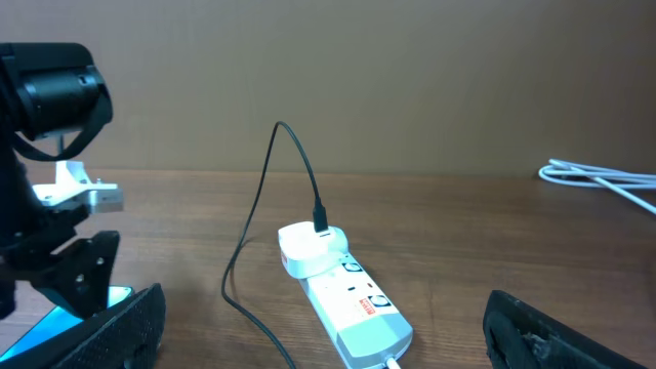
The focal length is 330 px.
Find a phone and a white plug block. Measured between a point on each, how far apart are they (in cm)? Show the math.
Phone: at (57, 322), depth ≈ 32.4 cm
White plug block: at (313, 250), depth ≈ 33.6 cm
Offset in the image plane ≈ 26.0 cm
Depth offset = 33.6 − 32.4 = 1.2 cm
Straight-line distance = √(offset in the image plane² + depth offset²) = √(26.0² + 1.2²) = 26.0 cm
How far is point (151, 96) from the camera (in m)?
0.63
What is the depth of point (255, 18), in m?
0.55
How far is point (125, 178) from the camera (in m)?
0.65
